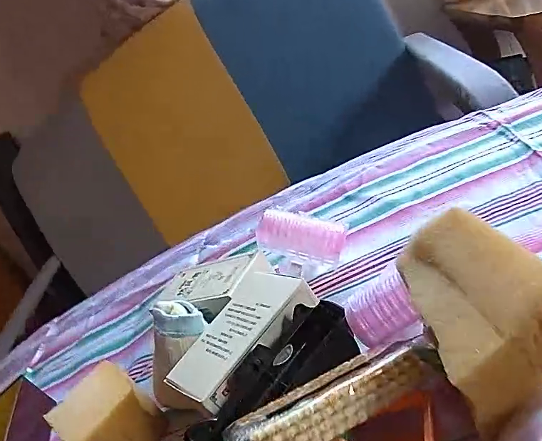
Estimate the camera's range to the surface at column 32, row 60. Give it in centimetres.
123.4 centimetres
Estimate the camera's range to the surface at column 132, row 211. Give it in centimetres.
113.5 centimetres
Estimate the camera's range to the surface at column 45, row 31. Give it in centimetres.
119.5 centimetres
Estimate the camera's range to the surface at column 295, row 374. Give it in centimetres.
21.8 centimetres
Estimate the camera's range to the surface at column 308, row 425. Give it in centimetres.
15.9 centimetres
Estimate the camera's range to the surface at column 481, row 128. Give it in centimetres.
39.2 centimetres
